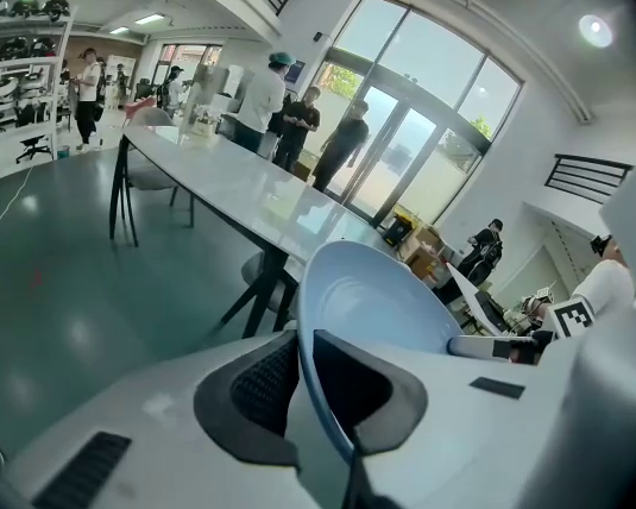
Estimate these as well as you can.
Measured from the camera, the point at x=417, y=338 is 16.6 cm away.
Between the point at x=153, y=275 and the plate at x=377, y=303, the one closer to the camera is the plate at x=377, y=303.
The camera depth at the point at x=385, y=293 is 17.6 cm.
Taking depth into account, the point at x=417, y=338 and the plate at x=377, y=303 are 6.0 cm apart.
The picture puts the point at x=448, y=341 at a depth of 16.6 cm.
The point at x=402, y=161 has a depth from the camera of 301.5 cm.
